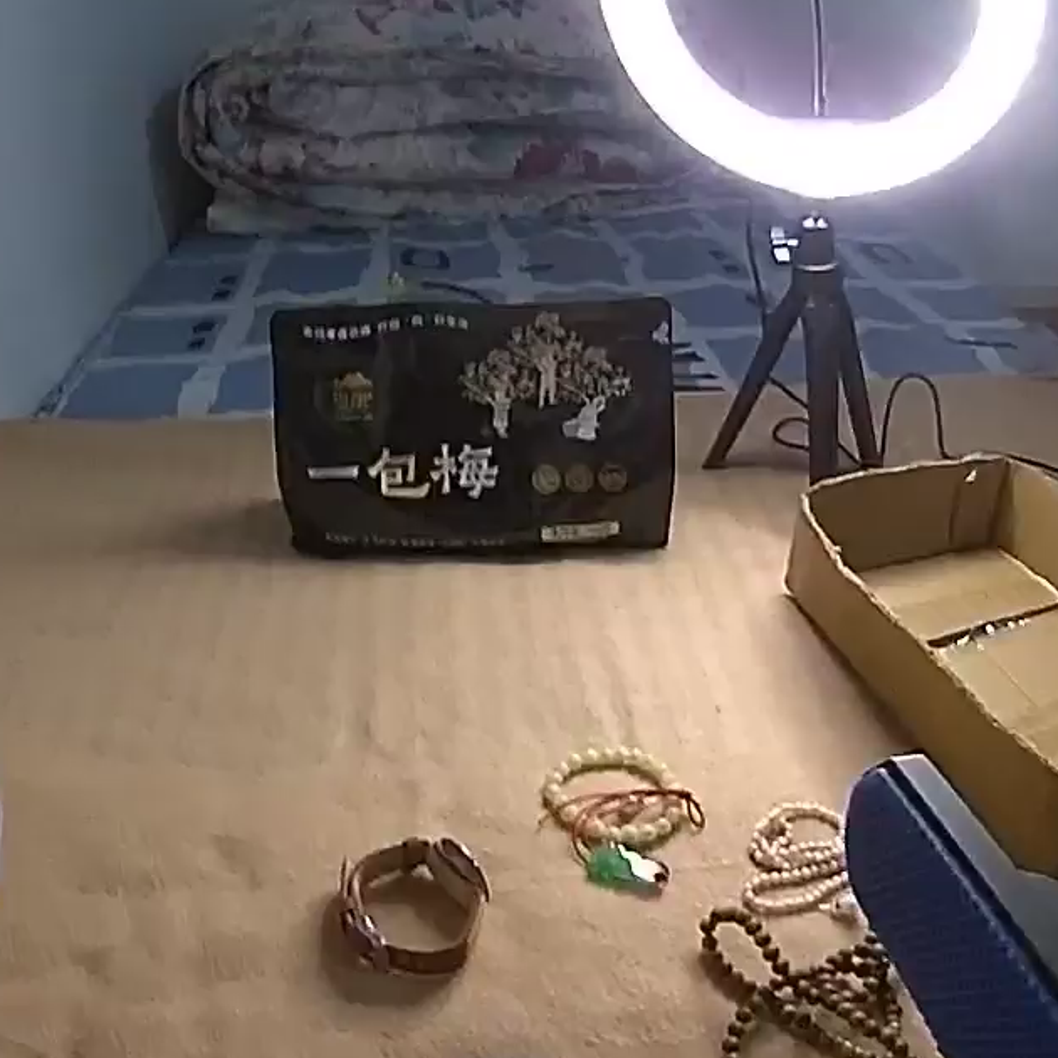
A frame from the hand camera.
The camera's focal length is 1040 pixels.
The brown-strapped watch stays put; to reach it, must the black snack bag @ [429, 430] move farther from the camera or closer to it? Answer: Closer.
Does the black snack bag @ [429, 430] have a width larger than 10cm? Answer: Yep.
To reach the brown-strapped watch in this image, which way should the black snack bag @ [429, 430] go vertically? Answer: Down.
